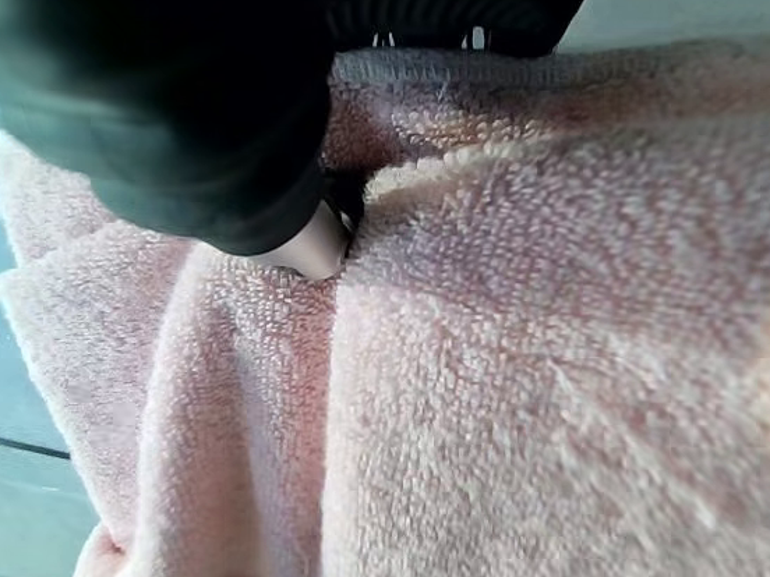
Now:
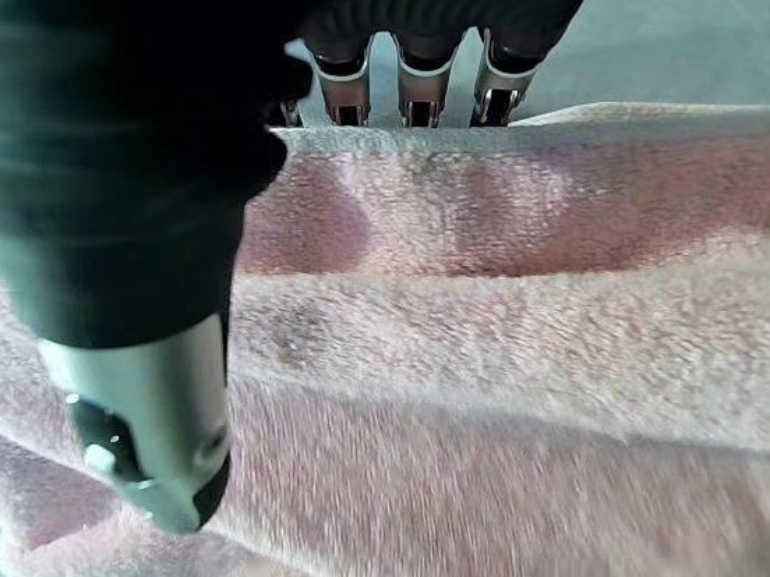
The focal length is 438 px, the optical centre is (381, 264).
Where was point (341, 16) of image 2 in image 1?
on the gripper
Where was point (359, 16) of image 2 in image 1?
on the gripper
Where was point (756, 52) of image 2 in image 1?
out of view
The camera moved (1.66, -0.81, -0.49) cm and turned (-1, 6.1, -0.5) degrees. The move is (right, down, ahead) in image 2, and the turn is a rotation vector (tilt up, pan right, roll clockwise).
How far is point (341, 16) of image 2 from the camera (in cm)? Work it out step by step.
Same point in image 1: it moves with the camera, so can't triangulate
Depth by eye ≈ 7.0 cm
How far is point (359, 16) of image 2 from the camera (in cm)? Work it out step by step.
Same point in image 1: it moves with the camera, so can't triangulate
Depth by eye ≈ 7.1 cm
